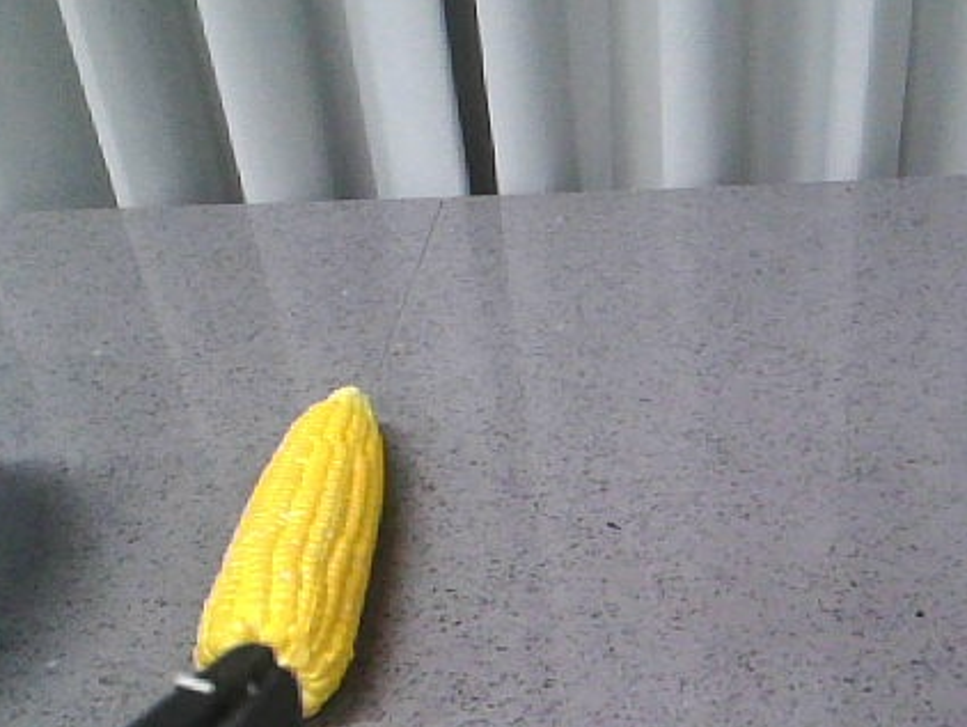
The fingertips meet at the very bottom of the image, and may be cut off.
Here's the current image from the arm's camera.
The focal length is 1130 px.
Operator: For the next grasp on the corn near 289,583, shift left or shift right? Tell me briefly.
Robot: Easy: left.
Operator: How much farther forward along the tool axis is the corn near 289,583 than the fingertips in cm? Tell me briefly.
Robot: Approximately 22.6cm.
